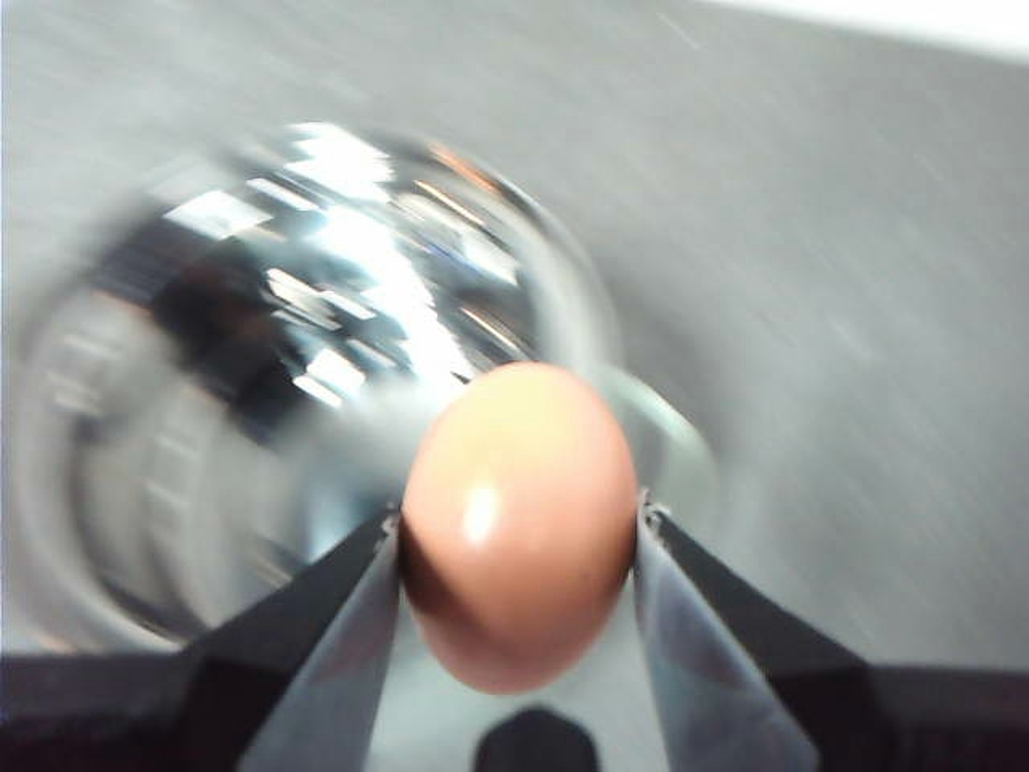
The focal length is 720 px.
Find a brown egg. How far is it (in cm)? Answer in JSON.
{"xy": [520, 499], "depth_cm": 10.9}
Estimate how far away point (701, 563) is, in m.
0.107
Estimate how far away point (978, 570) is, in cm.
32.6
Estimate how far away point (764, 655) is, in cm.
8.3
